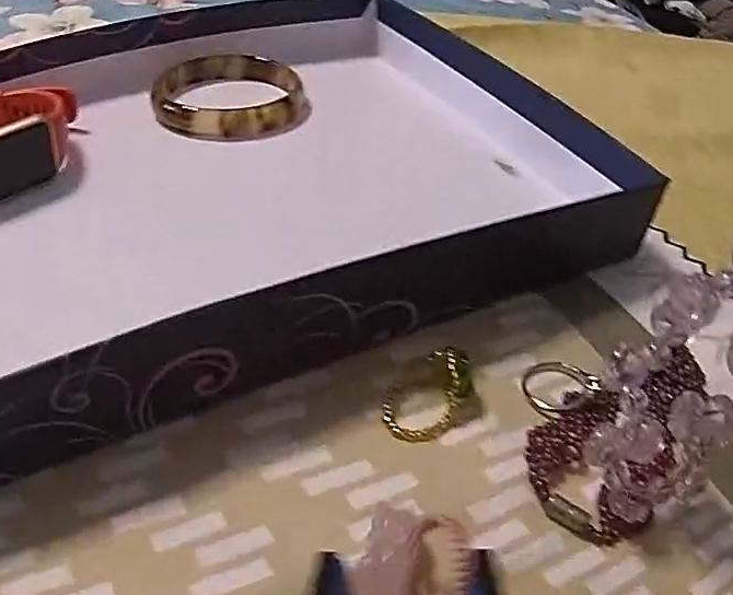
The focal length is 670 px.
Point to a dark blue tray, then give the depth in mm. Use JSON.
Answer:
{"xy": [135, 375], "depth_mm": 133}

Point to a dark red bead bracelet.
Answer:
[578,452]

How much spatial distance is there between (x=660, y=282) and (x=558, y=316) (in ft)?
0.159

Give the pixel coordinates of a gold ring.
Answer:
(430,397)

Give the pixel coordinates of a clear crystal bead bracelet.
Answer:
(698,408)

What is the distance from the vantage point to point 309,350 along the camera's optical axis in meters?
0.160

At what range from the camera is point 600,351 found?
0.184 metres

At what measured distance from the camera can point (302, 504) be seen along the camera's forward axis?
0.452 ft

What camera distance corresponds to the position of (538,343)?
18.3 centimetres

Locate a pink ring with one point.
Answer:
(431,551)

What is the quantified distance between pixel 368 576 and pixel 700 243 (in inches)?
7.32

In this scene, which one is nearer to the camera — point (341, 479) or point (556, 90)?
point (341, 479)

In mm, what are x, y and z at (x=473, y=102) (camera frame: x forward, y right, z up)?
(276, 44, 84)

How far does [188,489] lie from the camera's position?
13.8 cm

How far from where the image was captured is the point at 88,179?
0.715ft

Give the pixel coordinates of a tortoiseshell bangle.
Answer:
(230, 98)

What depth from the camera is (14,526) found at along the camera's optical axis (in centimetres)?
12.5

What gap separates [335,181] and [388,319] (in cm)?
7.8

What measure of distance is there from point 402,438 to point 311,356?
29 mm

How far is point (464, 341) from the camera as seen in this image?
0.591 feet

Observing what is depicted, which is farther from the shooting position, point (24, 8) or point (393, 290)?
point (24, 8)

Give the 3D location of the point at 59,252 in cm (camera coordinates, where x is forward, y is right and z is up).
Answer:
(18.9, -9.2, 1.6)

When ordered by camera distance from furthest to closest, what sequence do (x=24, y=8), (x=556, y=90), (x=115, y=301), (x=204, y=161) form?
1. (x=24, y=8)
2. (x=556, y=90)
3. (x=204, y=161)
4. (x=115, y=301)
